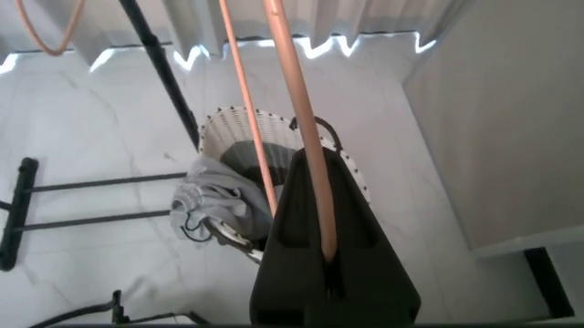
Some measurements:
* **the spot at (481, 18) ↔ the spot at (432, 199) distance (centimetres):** 66.2
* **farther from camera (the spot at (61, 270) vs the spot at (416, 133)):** spot at (416, 133)
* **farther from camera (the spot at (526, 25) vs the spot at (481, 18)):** spot at (481, 18)
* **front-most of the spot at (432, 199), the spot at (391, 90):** spot at (432, 199)
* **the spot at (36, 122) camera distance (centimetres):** 122.2
